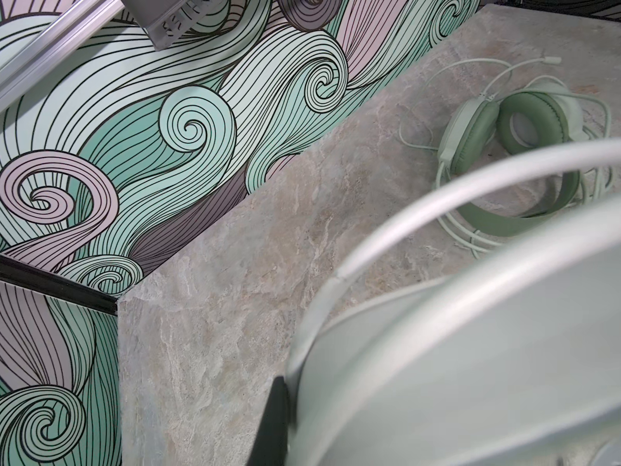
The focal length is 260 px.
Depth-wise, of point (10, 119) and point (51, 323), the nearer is point (10, 119).
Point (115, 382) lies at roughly 55.1 centimeters from the camera.
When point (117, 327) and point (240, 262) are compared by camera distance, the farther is point (117, 327).
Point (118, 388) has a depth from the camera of 49.9 centimeters.
